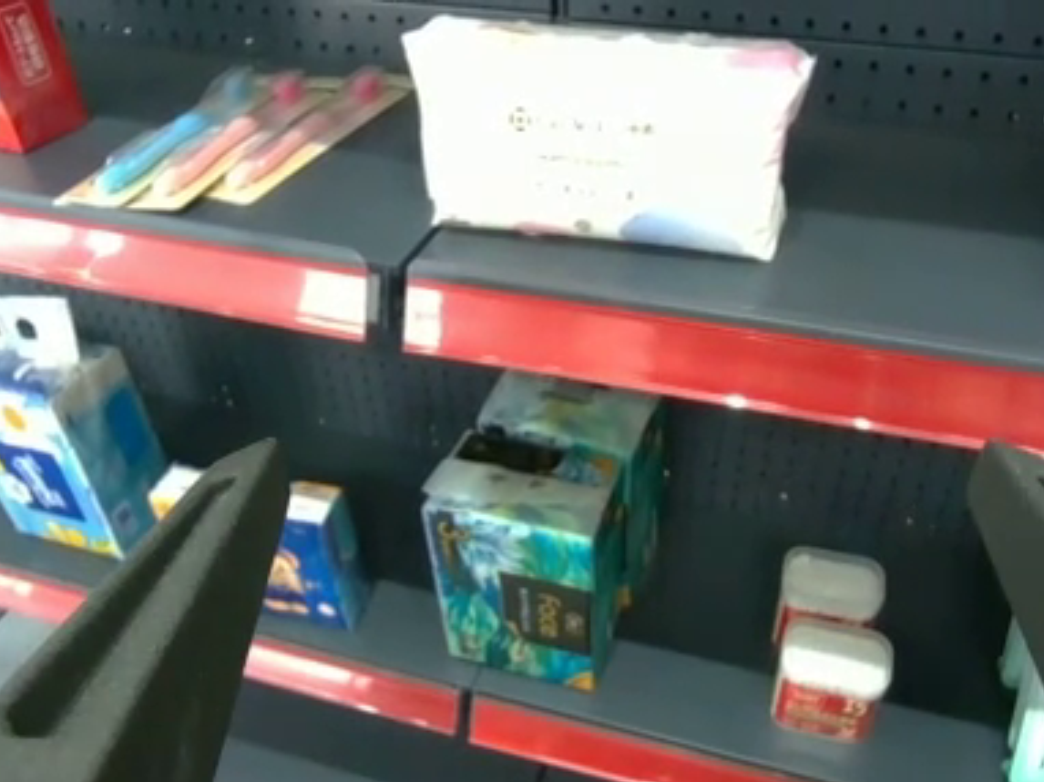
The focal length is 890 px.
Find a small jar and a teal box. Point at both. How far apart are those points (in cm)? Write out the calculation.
Small jar: at (832, 679), depth ≈ 67.5 cm
Teal box: at (50, 422), depth ≈ 72.2 cm
Gap across the image ≈ 65.6 cm
Depth gap = 72.2 - 67.5 = 4.7 cm
Total distance = √(gap across the image² + depth gap²) = √(65.6² + 4.7²) = 65.8 cm
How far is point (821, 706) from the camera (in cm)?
69.0
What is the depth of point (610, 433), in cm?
68.8
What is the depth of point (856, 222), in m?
0.517
